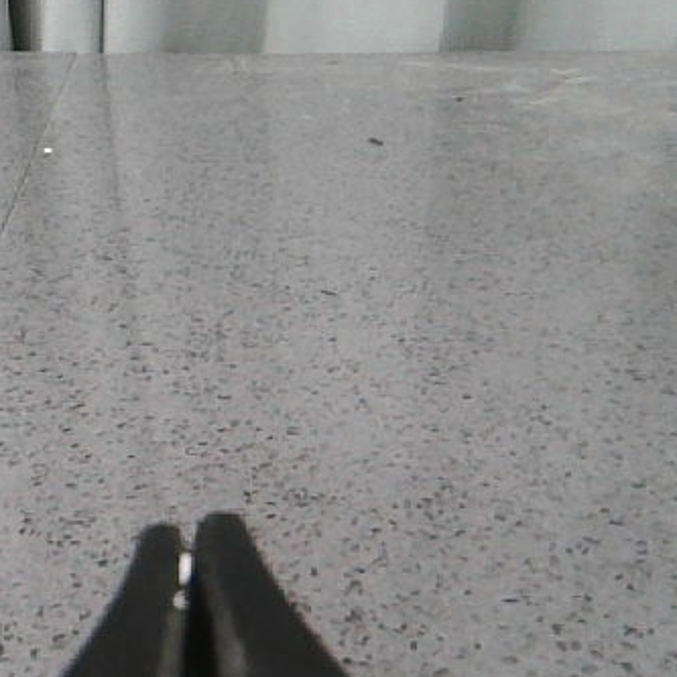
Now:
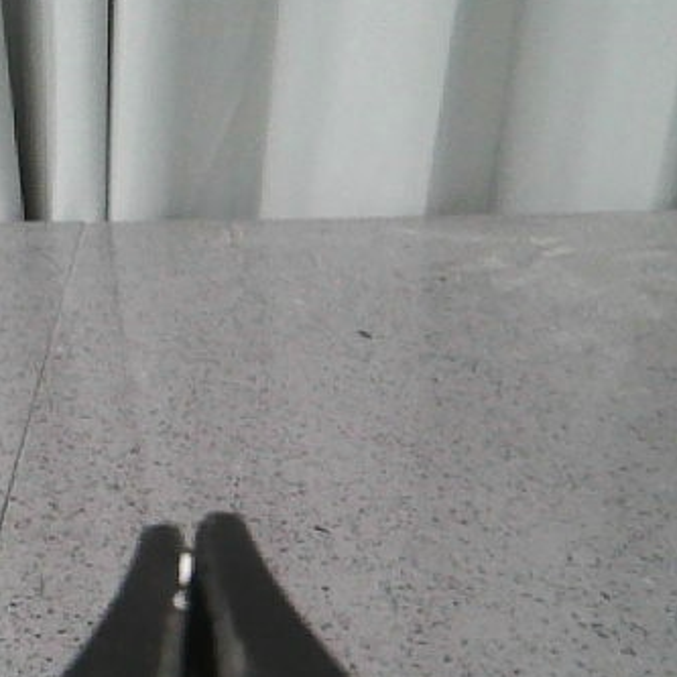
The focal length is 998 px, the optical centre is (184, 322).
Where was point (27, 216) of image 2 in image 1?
[16, 48]
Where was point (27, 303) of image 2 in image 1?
[14, 114]
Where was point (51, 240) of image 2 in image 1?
[42, 66]
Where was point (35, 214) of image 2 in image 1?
[25, 46]
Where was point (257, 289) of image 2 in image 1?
[260, 107]
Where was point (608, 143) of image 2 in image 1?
out of view
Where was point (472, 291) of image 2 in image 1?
[490, 110]
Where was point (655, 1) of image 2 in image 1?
out of view
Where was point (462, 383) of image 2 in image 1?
[481, 179]
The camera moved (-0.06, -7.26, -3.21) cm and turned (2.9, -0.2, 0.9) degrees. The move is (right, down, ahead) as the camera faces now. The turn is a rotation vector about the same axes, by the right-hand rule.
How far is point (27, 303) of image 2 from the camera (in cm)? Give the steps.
In image 1: (14, 114)
Lens distortion: small
With the camera's turn undone = (14, 114) rotated by (-2.9, 0.2, -0.9) degrees = (16, 169)
Disparity in y = 169 − 303 = -134 px
Pixels from centre = 169 − 322 = -153 px
Depth = (focal length × move down − pixels from centre × move ahead) / disparity = (998 × (-7.26) − (-153) × (-3.21)) / (-134) = (-7245.48 − 491.13) / (-134) = -7736.61 / (-134) = 57.7 cm
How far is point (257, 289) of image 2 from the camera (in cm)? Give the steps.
In image 1: (260, 107)
Lens distortion: small
With the camera's turn undone = (260, 107) rotated by (-2.9, 0.2, -0.9) degrees = (260, 158)
Disparity in y = 158 − 289 = -131 px
Pixels from centre = 158 − 322 = -164 px
Depth = (focal length × move down − pixels from centre × move ahead) / disparity = (998 × (-7.26) − (-164) × (-3.21)) / (-131) = (-7245.48 − 526.44) / (-131) = -7771.92 / (-131) = 59.3 cm
